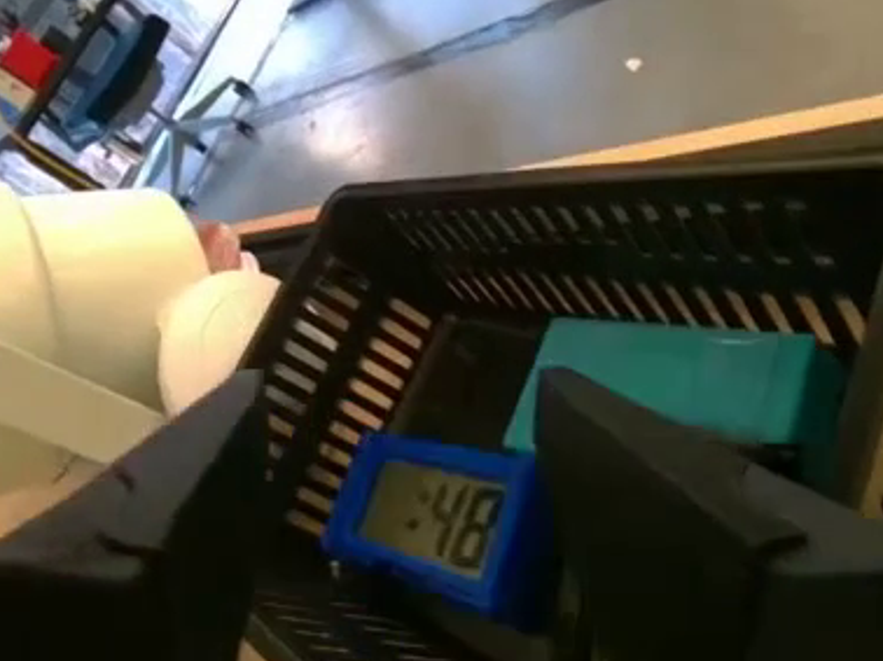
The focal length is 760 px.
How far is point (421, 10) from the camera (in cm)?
255.4
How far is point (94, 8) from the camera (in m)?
2.382
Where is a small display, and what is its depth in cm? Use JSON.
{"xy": [442, 524], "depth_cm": 16.8}
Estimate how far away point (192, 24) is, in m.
3.672
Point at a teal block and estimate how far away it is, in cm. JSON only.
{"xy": [683, 386], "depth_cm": 14.7}
